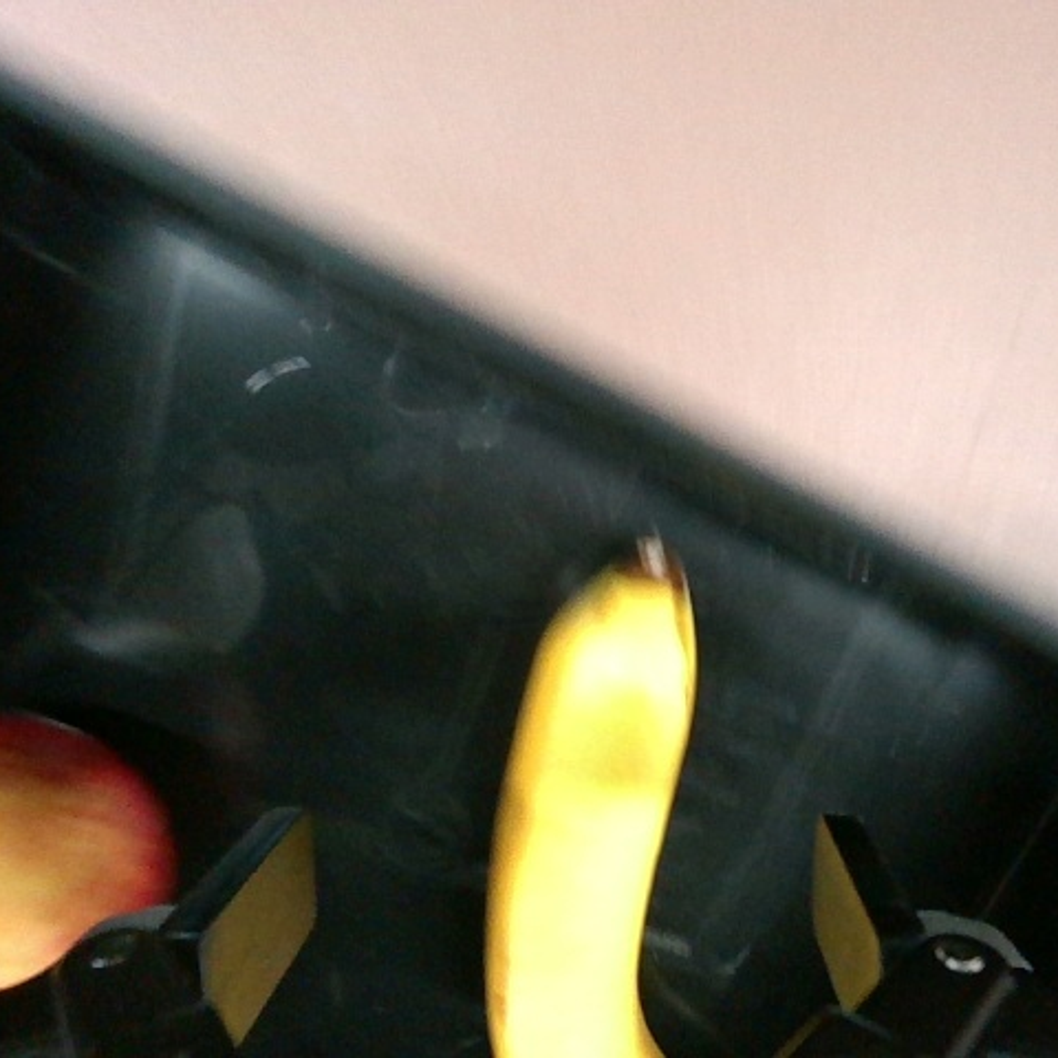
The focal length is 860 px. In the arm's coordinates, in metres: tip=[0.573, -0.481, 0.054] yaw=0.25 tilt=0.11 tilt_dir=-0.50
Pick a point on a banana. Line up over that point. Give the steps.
Banana: pixel (591, 796)
Spot straight below the gripper: (562, 814)
Gap right in the image ≈ 0.006 m
Gap up in the image ≈ 0.004 m
Image right, in the arm's axes = (cos(yaw), sin(yaw)) = (cos(0.25), sin(0.25)) = (0.969, 0.247)
Image up, in the arm's axes = (-sin(yaw), cos(yaw)) = (-0.247, 0.969)
Move = gap right × image right + gap up × image up = 0.006 × (0.969, 0.247) + 0.004 × (-0.247, 0.969) = (0.005, 0.005) m
Goal = tip + move = (0.573, -0.481) + (0.005, 0.005) = (0.578, -0.476) m
Distance to move = √(0.005² + 0.005²) = 0.007 m
Lined up before moving (within 0.02 m)? 0.007 < 0.02, so yes
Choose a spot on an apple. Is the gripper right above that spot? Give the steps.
Apple: pixel (16, 847)
Spot straight below the gripper: (562, 814)
Gap right in the image ≈ -0.104 m
Gap up in the image ≈ 0.006 m (measured in the arm's xy plane; from this camera angle, the point appears below the landing spot)
Image right, in the arm's axes = (cos(yaw), sin(yaw)) = (cos(0.25), sin(0.25)) = (0.969, 0.247)
Image up, in the arm's axes = (-sin(yaw), cos(yaw)) = (-0.247, 0.969)
Move = gap right × image right + gap up × image up = -0.104 × (0.969, 0.247) + 0.006 × (-0.247, 0.969) = (-0.102, -0.020) m
Goal = tip + move = (0.573, -0.481) + (-0.102, -0.020) = (0.471, -0.501) m
Distance to move = √((-0.102)² + (-0.020)²) = 0.104 m
Lined up (within 0.02 m)? 0.104 ≥ 0.02, so no
